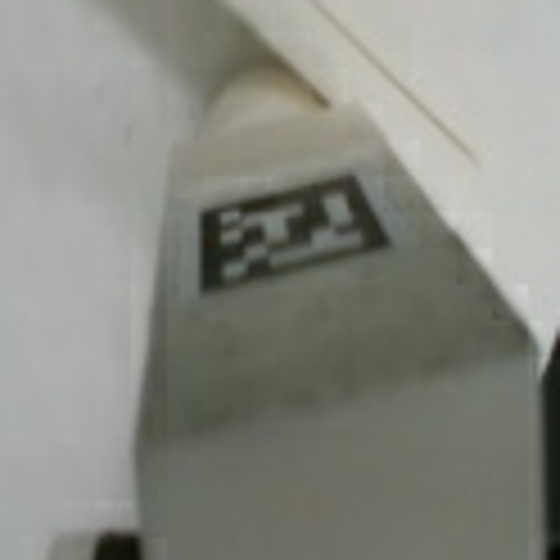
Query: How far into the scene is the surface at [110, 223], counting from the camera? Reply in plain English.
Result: The camera is separated from the surface at [110, 223] by 0.142 m.
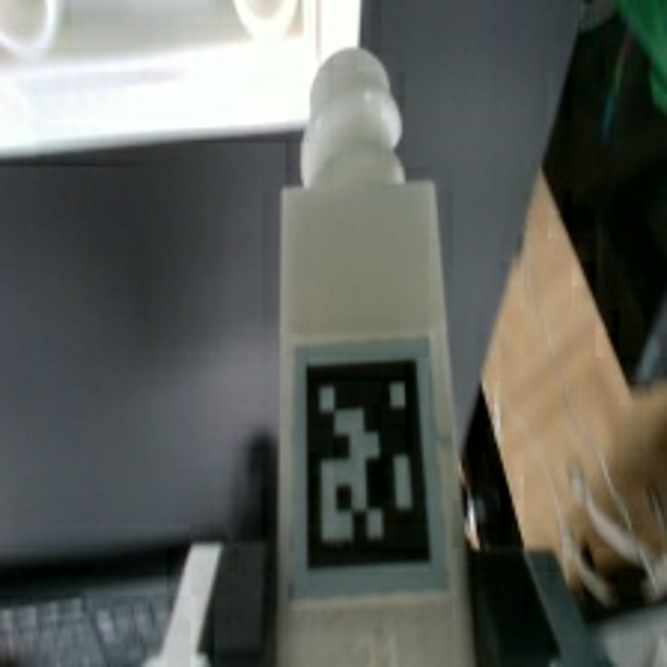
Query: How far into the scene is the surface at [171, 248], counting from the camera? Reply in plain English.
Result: The camera is separated from the surface at [171, 248] by 0.323 m.
